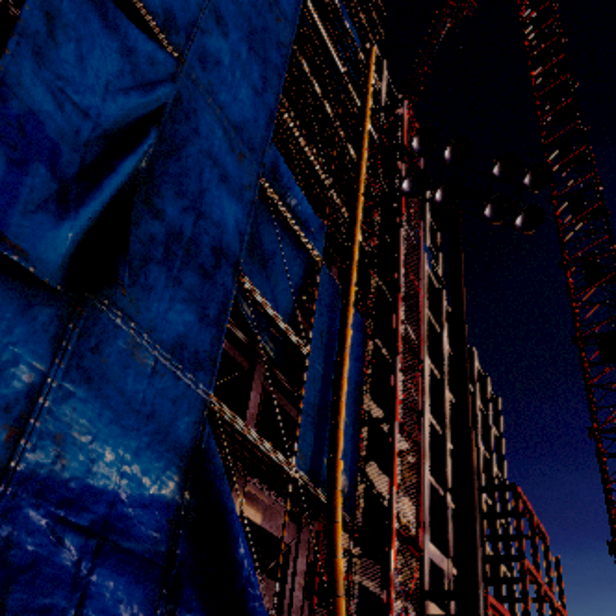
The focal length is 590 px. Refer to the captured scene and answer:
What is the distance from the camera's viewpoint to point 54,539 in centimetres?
903

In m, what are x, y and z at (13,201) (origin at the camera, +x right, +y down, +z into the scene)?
(-4.78, -1.70, 9.55)

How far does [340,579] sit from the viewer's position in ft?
49.8

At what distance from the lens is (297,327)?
23.6m

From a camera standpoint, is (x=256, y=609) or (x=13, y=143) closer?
(x=13, y=143)

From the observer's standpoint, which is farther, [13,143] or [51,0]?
[51,0]

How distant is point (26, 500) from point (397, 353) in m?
16.2

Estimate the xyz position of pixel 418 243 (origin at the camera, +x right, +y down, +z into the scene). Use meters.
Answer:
(5.36, -3.02, 30.08)

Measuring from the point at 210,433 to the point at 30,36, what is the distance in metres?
8.52

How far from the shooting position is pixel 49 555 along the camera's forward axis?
8864 mm

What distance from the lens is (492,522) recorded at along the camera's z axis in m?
44.1

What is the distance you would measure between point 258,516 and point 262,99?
13344 millimetres

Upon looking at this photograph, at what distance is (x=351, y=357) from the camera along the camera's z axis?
71.3 feet

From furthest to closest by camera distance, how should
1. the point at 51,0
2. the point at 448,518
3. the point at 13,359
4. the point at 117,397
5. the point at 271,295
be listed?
the point at 448,518 > the point at 271,295 > the point at 51,0 > the point at 117,397 > the point at 13,359

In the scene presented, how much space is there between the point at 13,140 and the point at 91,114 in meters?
2.37

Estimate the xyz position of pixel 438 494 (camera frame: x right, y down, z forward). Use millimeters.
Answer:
(7620, 11050, 34489)

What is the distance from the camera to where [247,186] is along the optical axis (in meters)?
17.7

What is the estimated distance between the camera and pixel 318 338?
19556mm

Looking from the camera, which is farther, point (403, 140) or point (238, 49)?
point (403, 140)

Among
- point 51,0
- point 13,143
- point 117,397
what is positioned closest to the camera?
point 13,143

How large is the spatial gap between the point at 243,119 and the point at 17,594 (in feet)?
47.5

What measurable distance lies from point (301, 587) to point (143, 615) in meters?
9.17

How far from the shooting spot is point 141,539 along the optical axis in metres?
10.7
